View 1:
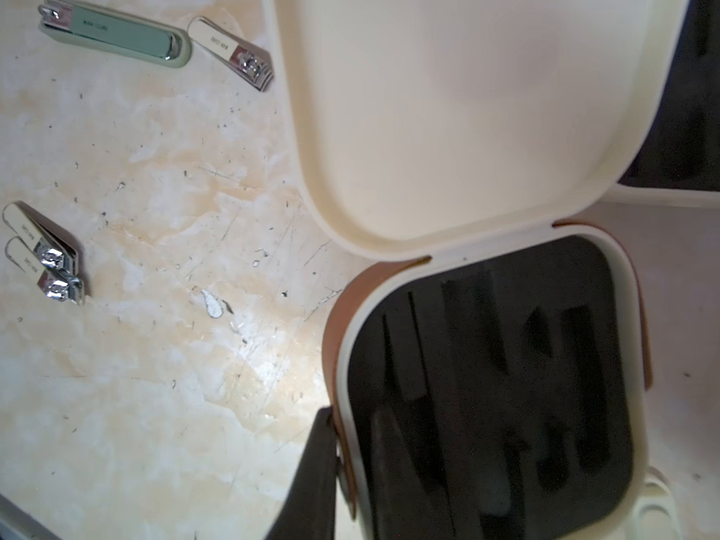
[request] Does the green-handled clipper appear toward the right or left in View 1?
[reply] Left
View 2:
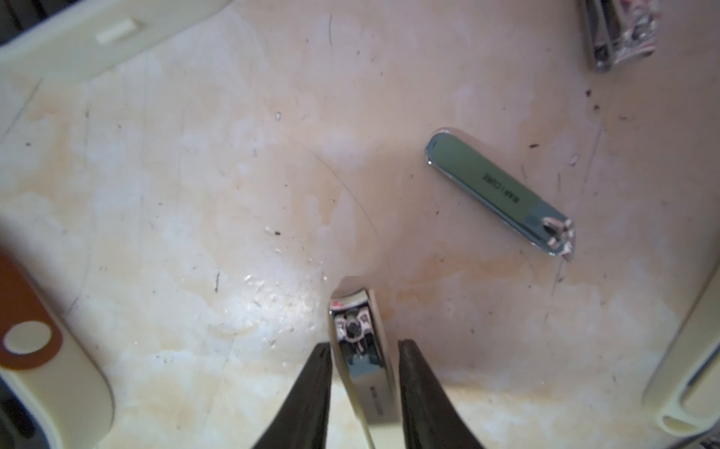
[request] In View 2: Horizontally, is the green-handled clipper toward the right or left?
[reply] Right
